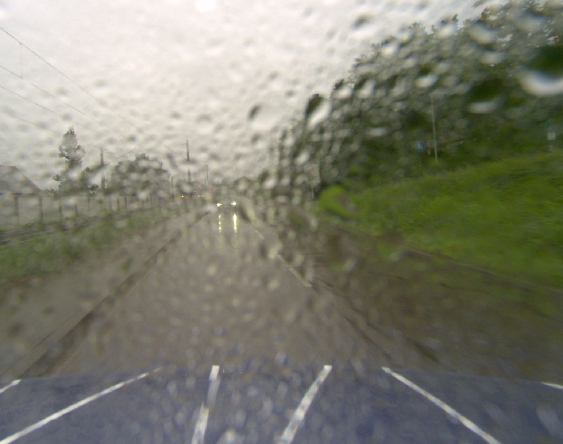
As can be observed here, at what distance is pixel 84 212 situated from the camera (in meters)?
25.8

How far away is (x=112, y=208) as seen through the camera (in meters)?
31.7

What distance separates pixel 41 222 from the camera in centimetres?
1923

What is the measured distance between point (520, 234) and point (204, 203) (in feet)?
133

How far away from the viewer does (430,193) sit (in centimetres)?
1192

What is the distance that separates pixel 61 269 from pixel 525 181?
11861mm

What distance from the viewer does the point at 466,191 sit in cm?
1171

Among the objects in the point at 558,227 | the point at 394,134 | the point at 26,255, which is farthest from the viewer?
the point at 394,134

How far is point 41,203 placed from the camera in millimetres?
19285

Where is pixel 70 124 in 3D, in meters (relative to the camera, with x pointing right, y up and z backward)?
(-30.21, 13.82, -41.59)

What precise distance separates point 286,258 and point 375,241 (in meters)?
3.05

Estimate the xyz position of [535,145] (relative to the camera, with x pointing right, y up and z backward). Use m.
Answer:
(12.05, 3.88, -19.00)

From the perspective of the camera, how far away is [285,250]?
9976 millimetres

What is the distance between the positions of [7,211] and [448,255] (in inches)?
806

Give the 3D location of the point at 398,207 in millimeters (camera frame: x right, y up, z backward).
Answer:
(3575, 524, -11692)

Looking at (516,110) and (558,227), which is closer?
(558,227)

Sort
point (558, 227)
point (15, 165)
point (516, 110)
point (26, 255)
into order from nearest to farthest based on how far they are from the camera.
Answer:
point (26, 255) < point (558, 227) < point (516, 110) < point (15, 165)

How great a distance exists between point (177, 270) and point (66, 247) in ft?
8.83

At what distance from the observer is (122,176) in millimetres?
42257

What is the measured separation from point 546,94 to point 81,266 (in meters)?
21.7

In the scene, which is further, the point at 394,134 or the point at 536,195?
the point at 394,134

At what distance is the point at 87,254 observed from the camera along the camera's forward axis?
8.20 meters

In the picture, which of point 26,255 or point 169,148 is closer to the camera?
point 26,255
